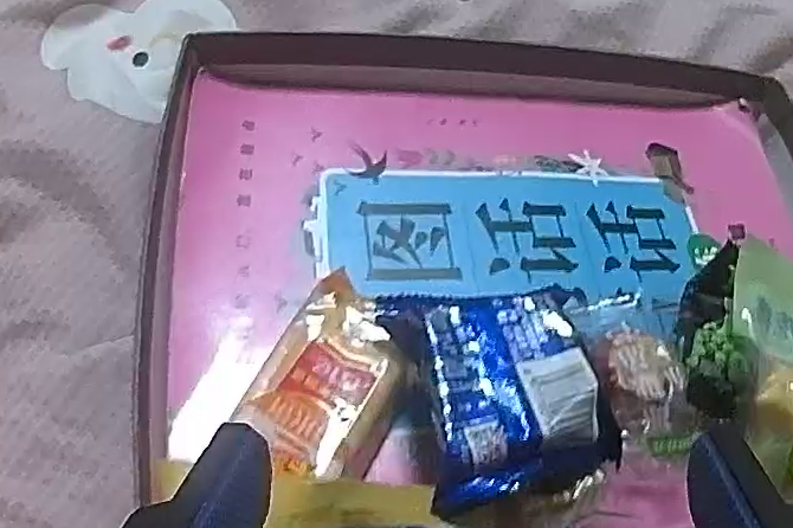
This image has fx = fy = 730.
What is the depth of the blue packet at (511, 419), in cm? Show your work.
True size ≈ 6.2 cm
Endpoints: (477, 298), (532, 491)
Size in pixels = √((532 - 477)² + (491 - 298)²) = 201 px
Distance = focal length · true size / size in pixels = 730 · 6.2 / 201 = 22.5 cm
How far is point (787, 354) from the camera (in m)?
0.249
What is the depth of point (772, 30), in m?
0.402
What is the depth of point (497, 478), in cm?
19.8
